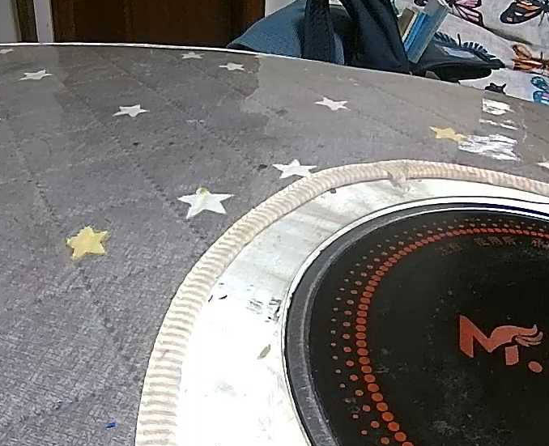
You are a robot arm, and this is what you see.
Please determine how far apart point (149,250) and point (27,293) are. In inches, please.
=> 2.0
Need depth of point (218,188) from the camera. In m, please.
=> 0.283
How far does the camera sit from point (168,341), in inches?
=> 7.4
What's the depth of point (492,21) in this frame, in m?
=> 1.513
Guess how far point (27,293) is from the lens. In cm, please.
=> 20.3
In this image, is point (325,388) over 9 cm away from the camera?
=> Yes
